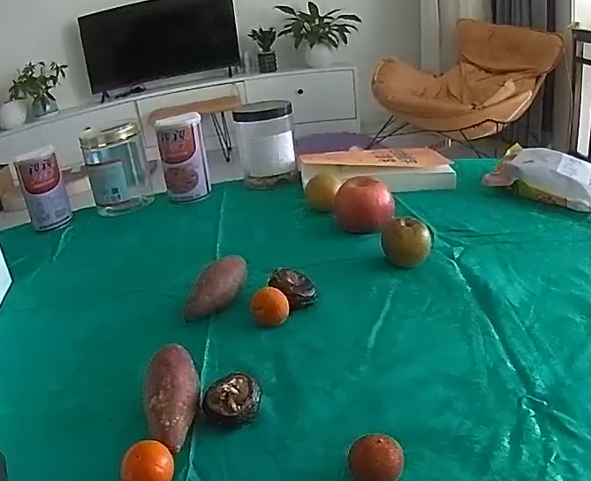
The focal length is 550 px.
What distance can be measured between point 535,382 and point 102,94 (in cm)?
308.1

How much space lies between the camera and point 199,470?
310mm

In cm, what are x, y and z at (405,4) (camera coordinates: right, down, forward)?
(61.1, -140.6, 292.5)

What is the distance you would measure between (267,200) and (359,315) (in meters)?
0.32

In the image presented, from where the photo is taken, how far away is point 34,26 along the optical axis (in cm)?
274.7

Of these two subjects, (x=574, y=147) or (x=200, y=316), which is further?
(x=574, y=147)

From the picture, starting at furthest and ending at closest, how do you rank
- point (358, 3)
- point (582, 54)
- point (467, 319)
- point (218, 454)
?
point (358, 3)
point (582, 54)
point (467, 319)
point (218, 454)

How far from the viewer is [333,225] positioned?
63.0cm

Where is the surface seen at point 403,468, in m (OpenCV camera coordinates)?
(0.062, 0.126, 0.282)

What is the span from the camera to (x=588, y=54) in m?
2.20

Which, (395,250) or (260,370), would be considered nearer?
(260,370)

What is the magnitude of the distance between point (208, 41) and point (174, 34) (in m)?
0.19

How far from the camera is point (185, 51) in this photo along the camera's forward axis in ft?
9.62

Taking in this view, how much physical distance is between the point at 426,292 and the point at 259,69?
2731mm

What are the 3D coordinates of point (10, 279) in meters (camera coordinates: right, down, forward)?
(-0.345, 0.029, 0.600)

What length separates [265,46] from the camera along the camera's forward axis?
9.614 ft

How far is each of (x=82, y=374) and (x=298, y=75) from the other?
2.69 metres

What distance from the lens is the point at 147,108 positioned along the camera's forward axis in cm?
287.7

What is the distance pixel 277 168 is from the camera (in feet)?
2.53

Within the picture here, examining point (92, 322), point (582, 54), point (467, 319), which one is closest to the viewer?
point (467, 319)

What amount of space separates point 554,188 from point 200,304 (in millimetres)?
466

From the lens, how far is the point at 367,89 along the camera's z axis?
298.1 centimetres

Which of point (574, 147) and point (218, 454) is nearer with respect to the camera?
point (218, 454)
